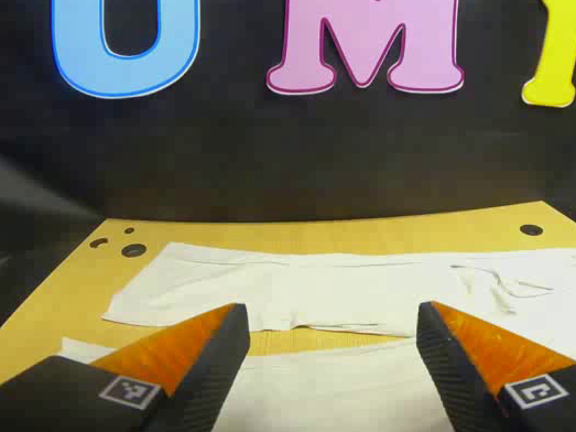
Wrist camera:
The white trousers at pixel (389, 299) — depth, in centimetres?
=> I'd estimate 52.8 centimetres.
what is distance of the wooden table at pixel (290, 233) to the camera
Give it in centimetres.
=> I'd say 74.7 centimetres.
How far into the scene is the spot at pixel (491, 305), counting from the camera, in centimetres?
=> I'd say 46.9 centimetres.
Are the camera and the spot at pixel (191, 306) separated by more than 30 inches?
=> No.
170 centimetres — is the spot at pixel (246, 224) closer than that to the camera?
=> Yes.
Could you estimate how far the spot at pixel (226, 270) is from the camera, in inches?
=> About 24.7 inches from the camera.
